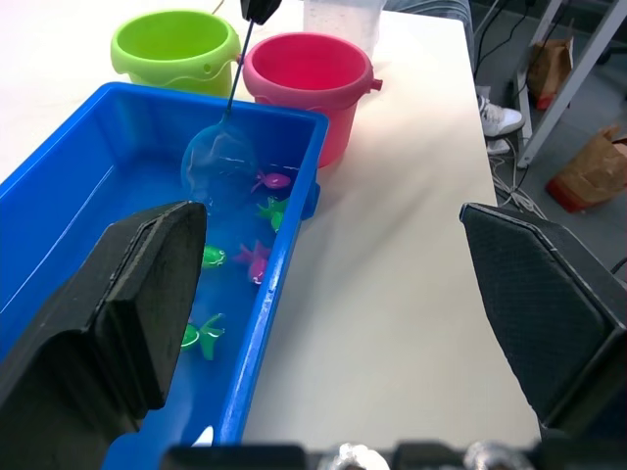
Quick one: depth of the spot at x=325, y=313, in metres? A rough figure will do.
0.24 m, roughly.

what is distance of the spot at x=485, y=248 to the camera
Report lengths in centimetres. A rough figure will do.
About 9 cm.

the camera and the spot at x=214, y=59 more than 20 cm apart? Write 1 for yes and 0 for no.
1

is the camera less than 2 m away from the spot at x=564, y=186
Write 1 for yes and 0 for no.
1

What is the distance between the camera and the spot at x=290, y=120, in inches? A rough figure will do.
I'd estimate 10 in.

